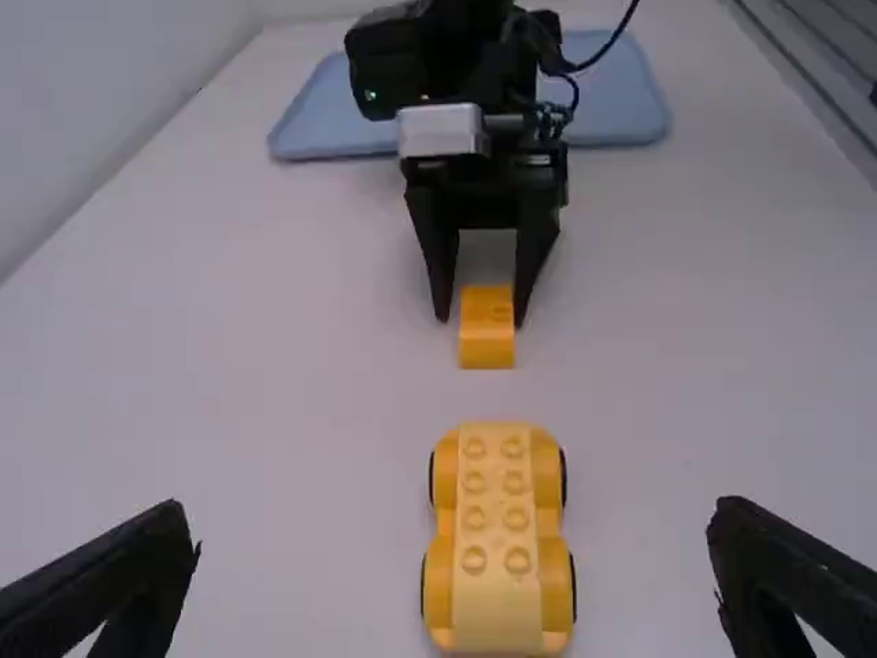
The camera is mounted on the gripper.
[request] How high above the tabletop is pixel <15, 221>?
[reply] Around 17 millimeters.
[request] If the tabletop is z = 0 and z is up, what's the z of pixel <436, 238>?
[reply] Around 50 millimeters.
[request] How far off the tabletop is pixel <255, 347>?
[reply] Around 0 millimeters.
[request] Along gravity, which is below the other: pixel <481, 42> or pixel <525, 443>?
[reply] Pixel <525, 443>.
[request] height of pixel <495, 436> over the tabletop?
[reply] Around 40 millimeters.
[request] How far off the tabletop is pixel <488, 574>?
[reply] Around 40 millimeters.
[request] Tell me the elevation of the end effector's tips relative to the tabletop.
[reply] Around 148 millimeters.
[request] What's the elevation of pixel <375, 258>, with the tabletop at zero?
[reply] Around 0 millimeters.
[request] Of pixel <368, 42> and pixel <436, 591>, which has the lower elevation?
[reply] Pixel <436, 591>.
